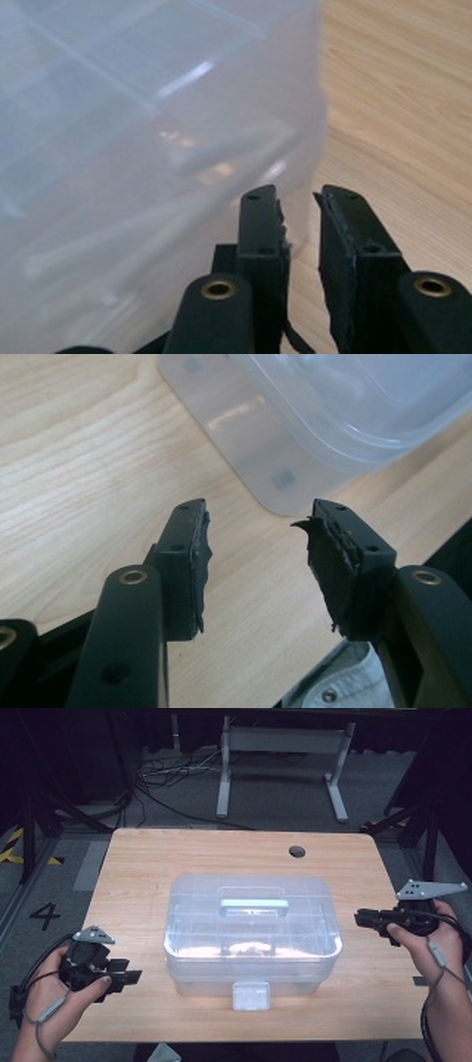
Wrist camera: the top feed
Question: Work out how far the point at (377, 47) is from the point at (368, 263). I need it in mm.
Answer: Approximately 365 mm

Question: Compute the depth difference, the point at (403, 51) minus the point at (368, 263). I need it in mm.
Answer: Approximately 314 mm

Question: Has the point at (377, 47) got more than 200 mm of space between it and the camera? Reply YES or NO.
Answer: YES

Question: am i right that the point at (406, 211) is further from camera than the point at (350, 218)
Reply YES or NO.
Answer: YES

Question: How distant is the point at (406, 211) from the point at (414, 154) in mm?
Answer: Approximately 52 mm

Question: Work out how far the point at (403, 96) is from the camera's viewpoint. I need it in mm.
Answer: Approximately 353 mm

